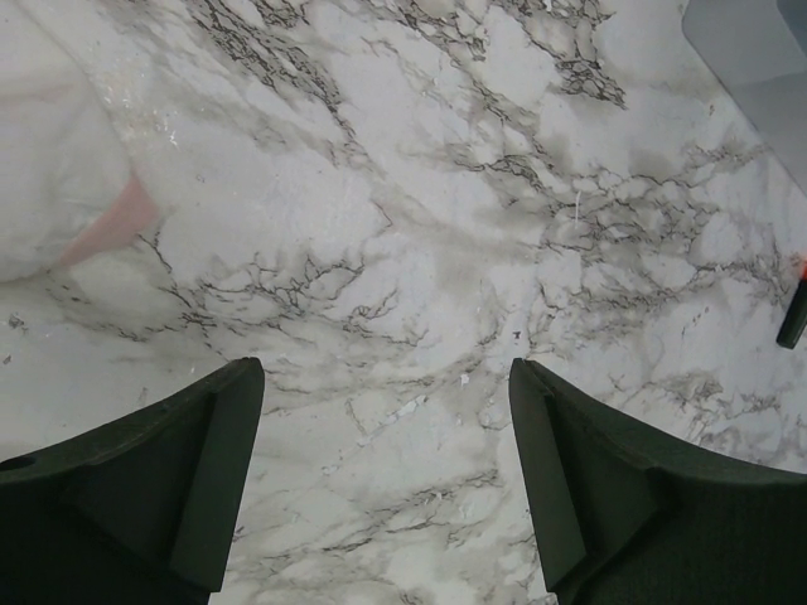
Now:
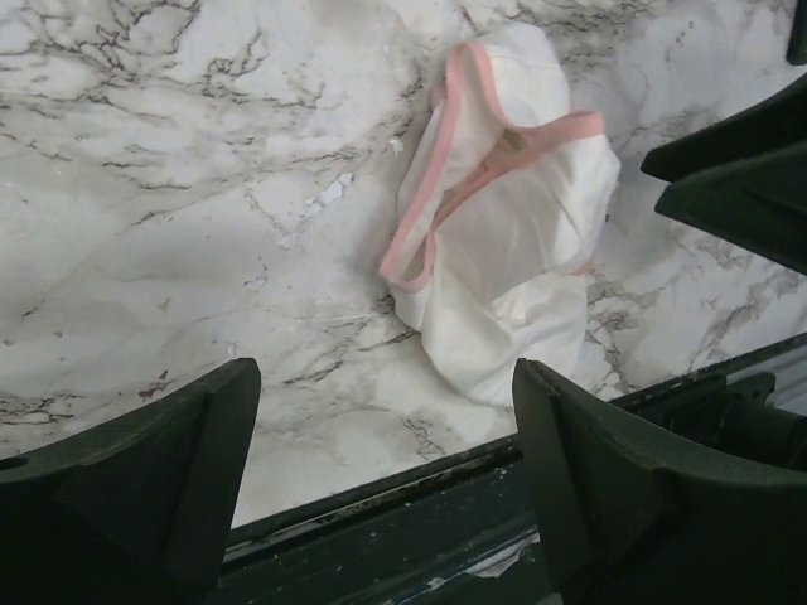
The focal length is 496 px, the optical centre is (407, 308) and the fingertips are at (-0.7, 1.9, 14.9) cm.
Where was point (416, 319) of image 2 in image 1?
[435, 513]
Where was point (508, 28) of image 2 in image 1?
[570, 302]
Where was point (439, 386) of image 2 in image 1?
[438, 570]
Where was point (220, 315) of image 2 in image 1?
[296, 490]
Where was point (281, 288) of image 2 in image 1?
[347, 474]
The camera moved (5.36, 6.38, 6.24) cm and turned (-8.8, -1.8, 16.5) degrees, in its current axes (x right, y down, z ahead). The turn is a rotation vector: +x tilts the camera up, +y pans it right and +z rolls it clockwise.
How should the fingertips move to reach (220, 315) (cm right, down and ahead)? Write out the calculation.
Match in image 1: (296, 490)
Lens distortion: small
With the camera's turn undone = (296, 490) rotated by (8.8, 1.8, -16.5) degrees = (359, 428)
Parallax in x = 359 - 220 = 139 px
Pixels from centre = 359 - 407 = -48 px
Depth = (focal length * move right - pixels from centre * move ahead) / parallax = (496 * 5.36 - (-48) * 6.24) / 139 = (2658.56 - (-299.52)) / 139 = 2958.08 / 139 = 21.3 cm
Right of the camera = (x - centre x) * depth / focal length = (220 - 407) * 21.3 / 496 = -8.0 cm
Down from the camera = (y - centre y) * depth / focal length = (315 - 308) * 21.3 / 496 = 0.3 cm
From the fingertips = (right, down, depth) - fingertips = (-8.0, 0.3, 21.3) - (-0.7, 1.9, 14.9) = (-7.3, -1.6, 6.4) cm
Would closing now pinch that exact spot? no
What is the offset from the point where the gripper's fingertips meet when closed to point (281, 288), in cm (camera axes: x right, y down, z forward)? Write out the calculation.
Match in image 1: (347, 474)
Lens distortion: small
With the camera's turn undone = (347, 474) rotated by (8.8, 1.8, -16.5) degrees = (402, 401)
Parallax in x = 402 - 281 = 121 px
Pixels from centre = 402 - 407 = -5 px
Depth = (focal length * move right - pixels from centre * move ahead) / parallax = (496 * 5.36 - (-5) * 6.24) / 121 = (2658.56 - (-31.2)) / 121 = 2689.76 / 121 = 22.2 cm
Right of the camera = (x - centre x) * depth / focal length = (281 - 407) * 22.2 / 496 = -5.6 cm
Down from the camera = (y - centre y) * depth / focal length = (288 - 308) * 22.2 / 496 = -0.9 cm
From the fingertips = (right, down, depth) - fingertips = (-5.6, -0.9, 22.2) - (-0.7, 1.9, 14.9) = (-4.9, -2.8, 7.3) cm
Would closing now pinch that exact spot? no
